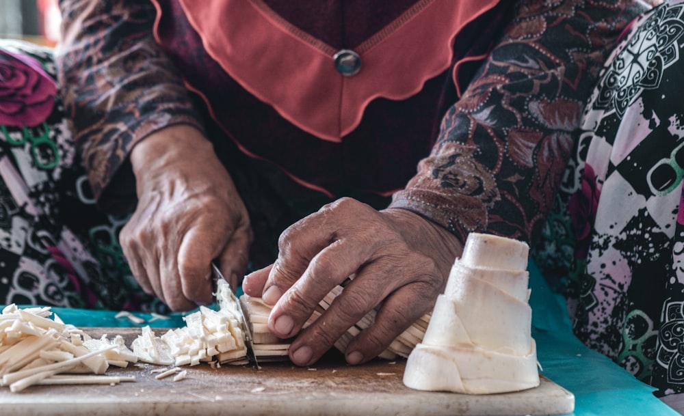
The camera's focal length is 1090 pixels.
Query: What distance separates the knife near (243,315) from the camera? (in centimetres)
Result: 85.4
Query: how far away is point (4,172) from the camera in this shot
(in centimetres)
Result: 112.3
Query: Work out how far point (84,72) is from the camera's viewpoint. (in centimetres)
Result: 120.9
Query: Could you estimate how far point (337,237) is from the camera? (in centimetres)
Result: 82.6
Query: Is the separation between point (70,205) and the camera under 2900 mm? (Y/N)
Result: Y
